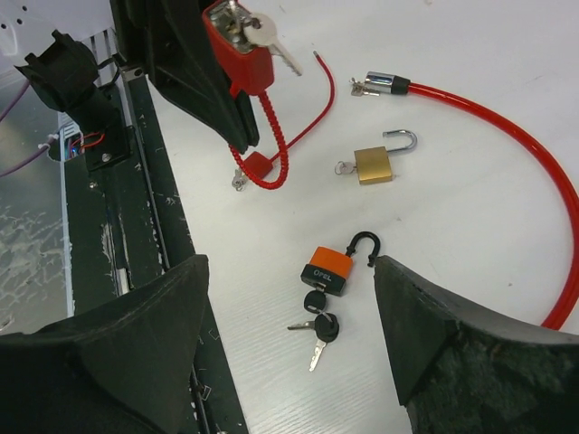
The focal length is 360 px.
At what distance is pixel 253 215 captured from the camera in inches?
17.72

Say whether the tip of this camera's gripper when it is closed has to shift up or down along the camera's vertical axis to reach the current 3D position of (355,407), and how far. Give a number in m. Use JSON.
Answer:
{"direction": "down", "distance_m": 0.154}

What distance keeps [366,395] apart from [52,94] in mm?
545

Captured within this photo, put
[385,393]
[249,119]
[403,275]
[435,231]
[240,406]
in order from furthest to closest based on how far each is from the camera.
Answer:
[435,231], [240,406], [385,393], [249,119], [403,275]

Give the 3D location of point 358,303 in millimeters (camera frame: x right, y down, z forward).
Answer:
(69, 86, 371)

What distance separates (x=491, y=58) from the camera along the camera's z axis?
0.51 meters

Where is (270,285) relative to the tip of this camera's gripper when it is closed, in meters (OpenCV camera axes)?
(-0.025, 0.054, 0.251)

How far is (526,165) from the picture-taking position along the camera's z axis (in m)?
0.41

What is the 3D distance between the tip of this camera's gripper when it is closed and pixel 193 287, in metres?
0.04

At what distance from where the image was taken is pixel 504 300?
0.35m

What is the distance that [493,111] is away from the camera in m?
0.45

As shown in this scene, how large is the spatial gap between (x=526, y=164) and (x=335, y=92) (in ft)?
0.89

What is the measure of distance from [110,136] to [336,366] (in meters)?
0.49

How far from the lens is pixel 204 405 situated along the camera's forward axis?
0.37 m

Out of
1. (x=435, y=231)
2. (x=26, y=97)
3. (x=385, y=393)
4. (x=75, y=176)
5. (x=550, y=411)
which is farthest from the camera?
(x=26, y=97)

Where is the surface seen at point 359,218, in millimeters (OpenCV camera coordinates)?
(79, -3, 419)

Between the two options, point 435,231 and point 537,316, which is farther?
point 435,231

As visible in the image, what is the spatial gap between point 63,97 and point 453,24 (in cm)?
59.4

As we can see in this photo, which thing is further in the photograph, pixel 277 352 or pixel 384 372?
pixel 277 352

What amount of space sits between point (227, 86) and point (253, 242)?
23.5cm

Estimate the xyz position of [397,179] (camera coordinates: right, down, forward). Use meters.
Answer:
(0.129, -0.051, 0.436)

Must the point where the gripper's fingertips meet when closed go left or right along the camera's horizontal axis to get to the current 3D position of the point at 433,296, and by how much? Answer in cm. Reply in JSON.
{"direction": "right", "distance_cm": 4.0}

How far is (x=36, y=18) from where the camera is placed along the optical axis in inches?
17.18

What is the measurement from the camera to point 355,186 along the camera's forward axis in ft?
1.45

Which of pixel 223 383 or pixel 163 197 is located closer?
pixel 223 383

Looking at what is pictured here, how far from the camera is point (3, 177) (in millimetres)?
578

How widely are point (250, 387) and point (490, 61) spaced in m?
0.53
